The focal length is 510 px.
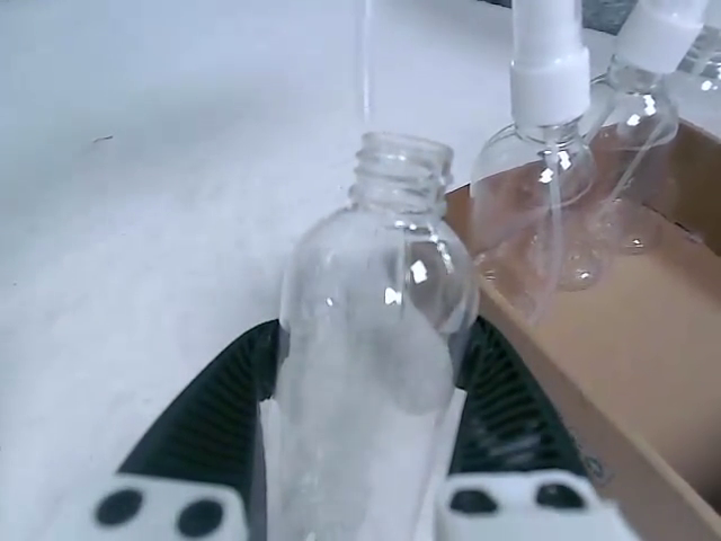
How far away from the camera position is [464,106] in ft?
1.230

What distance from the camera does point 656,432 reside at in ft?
0.661

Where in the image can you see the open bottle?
(377,293)

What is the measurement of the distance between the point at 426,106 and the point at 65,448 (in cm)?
30.5

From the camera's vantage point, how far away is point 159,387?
21.7 cm

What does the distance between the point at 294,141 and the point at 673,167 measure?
224 mm

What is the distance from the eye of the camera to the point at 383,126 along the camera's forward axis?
0.356 meters

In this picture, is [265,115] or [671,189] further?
[265,115]

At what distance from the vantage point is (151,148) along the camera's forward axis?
0.336m

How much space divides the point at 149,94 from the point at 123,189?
4.56 inches

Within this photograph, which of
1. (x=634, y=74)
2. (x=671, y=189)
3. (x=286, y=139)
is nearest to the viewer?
(x=634, y=74)

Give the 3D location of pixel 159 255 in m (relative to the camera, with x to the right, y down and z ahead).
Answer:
(-0.113, -0.008, 0.270)

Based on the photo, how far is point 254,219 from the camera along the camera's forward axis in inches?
11.41

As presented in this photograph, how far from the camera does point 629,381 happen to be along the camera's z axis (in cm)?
21.7

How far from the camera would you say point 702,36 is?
18.4 cm

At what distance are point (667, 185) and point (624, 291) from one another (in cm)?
5.9

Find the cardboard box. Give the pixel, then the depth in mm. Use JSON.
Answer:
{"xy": [631, 373], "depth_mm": 220}

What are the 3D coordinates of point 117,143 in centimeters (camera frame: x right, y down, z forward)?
(-16.9, -8.5, 34.0)

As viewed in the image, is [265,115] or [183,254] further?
[265,115]
